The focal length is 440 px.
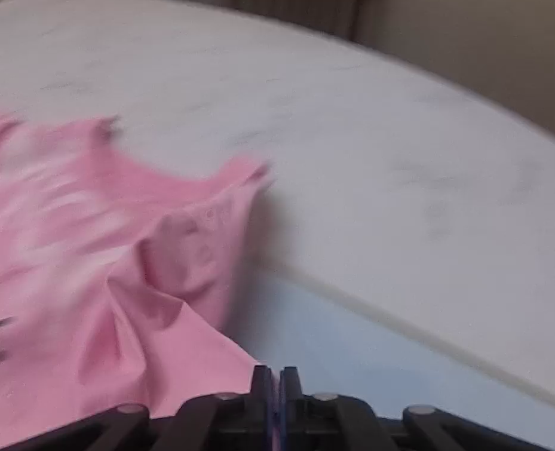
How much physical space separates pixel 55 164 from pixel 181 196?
12.0 cm

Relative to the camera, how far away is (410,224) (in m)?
0.302

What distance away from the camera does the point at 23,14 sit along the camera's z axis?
1.859 ft

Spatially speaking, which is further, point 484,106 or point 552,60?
point 552,60

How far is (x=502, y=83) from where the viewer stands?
3.202 ft

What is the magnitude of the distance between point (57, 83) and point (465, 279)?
423mm

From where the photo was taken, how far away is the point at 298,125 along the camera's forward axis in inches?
14.40

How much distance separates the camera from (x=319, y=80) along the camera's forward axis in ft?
1.352

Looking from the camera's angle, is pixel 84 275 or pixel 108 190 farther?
pixel 108 190

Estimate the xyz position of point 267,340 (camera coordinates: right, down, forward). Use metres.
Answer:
(-0.005, 0.063, 0.242)

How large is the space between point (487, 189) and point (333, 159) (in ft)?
0.413

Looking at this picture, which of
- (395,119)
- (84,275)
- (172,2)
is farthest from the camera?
(172,2)

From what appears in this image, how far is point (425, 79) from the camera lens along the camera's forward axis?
427 mm

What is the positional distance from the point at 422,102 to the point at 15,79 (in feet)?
1.425

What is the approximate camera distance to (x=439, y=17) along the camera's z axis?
95.1cm

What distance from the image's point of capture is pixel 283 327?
0.812 ft

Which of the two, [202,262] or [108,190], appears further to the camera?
[108,190]

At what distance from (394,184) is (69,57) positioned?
0.386m

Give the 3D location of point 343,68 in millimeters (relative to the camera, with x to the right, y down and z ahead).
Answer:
(66, -159, 429)

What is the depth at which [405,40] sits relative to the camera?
40.94 inches

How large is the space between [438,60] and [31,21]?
906 millimetres

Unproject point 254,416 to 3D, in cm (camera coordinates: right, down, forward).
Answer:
(-0.5, 4.3, 9.6)

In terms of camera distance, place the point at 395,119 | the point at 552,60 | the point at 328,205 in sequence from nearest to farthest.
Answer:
the point at 328,205 → the point at 395,119 → the point at 552,60
